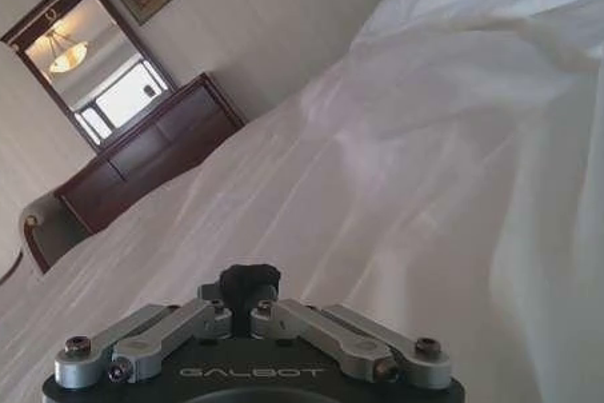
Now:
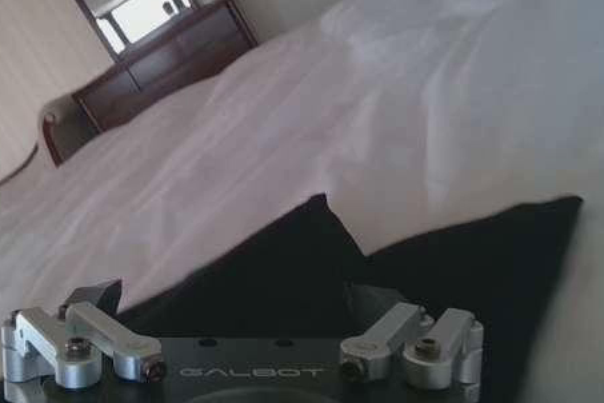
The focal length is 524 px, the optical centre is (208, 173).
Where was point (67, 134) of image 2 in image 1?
[51, 239]
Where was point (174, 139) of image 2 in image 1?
[132, 279]
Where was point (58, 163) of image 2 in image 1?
[44, 269]
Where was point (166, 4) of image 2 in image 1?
[146, 87]
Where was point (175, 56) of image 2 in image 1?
[157, 142]
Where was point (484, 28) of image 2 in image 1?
[578, 151]
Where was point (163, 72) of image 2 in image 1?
[146, 160]
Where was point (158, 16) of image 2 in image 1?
[140, 101]
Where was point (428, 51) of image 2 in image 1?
[467, 175]
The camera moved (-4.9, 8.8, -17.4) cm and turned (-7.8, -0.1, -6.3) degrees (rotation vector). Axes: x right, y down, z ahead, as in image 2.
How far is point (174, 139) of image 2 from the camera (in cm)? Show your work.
Match in image 1: (132, 279)
Lens distortion: small
Without the rotation = (132, 279) rotated by (7.8, 0.1, 6.3) degrees = (127, 198)
Disparity in y = 198 - 139 = 59 px
Pixels from centre = 198 - 173 = 25 px
Depth = (focal length · move down - pixels from centre · move ahead) / disparity = (524 · 8.8 - 25 · (-17.4)) / 59 = (4611.2 - (-435)) / 59 = 5046.2 / 59 = 85.5 cm
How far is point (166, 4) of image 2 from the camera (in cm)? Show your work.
Match in image 1: (146, 87)
Lens distortion: small
Without the rotation = (146, 87) rotated by (7.8, 0.1, 6.3) degrees = (159, 5)
Disparity in x = 159 - 166 = -7 px, too small to triangulate
Depth ≈ 348.3 cm
